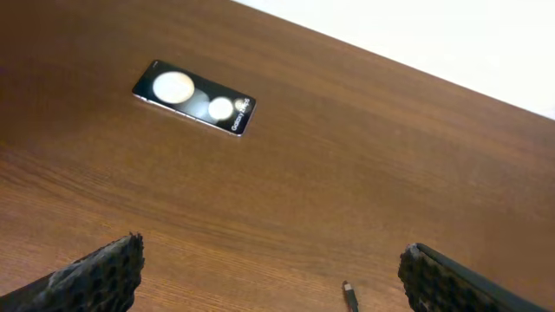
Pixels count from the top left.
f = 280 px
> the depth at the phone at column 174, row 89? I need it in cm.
40.4
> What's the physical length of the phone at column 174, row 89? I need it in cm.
16.7
